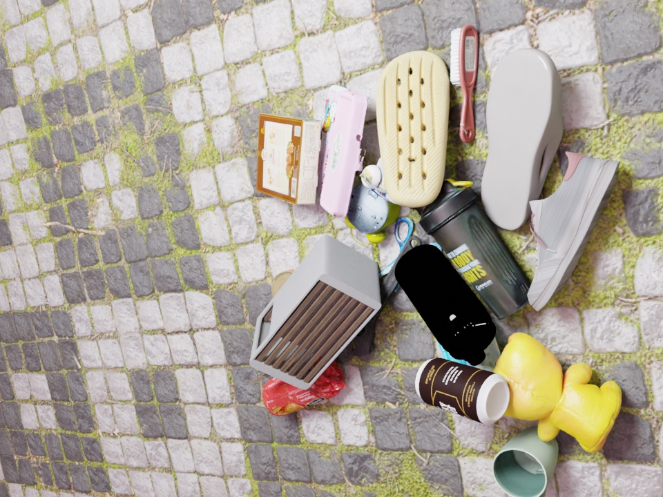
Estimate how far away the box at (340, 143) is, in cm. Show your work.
Edge pixels: (347, 88), (336, 217)
Physical size parallel to the image plane ≈ 21.3 cm
Size in pixels = √((347 - 336)² + (217 - 88)²) = 129 px
Focal length ≈ 630 px
Depth = focal length · physical size / size in pixels = 630 · 21.3 / 129 = 104.0 cm
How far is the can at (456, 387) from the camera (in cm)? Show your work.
Edge pixels: (416, 374), (508, 405)
Physical size parallel to the image plane ≈ 14.0 cm
Size in pixels = √((508 - 416)² + (405 - 374)²) = 97 px
Depth = focal length · physical size / size in pixels = 630 · 14.0 / 97 = 90.9 cm
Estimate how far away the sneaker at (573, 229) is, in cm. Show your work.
Edge pixels: (606, 159), (535, 310)
Physical size parallel to the image plane ≈ 23.7 cm
Size in pixels = √((606 - 535)² + (310 - 159)²) = 167 px
Depth = focal length · physical size / size in pixels = 630 · 23.7 / 167 = 89.4 cm
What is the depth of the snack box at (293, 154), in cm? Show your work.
Edge pixels: (289, 117), (289, 203)
Physical size parallel to the image plane ≈ 15.0 cm
Size in pixels = 203 - 117 = 86 px
Depth = focal length · physical size / size in pixels = 630 · 15.0 / 86 = 109.9 cm
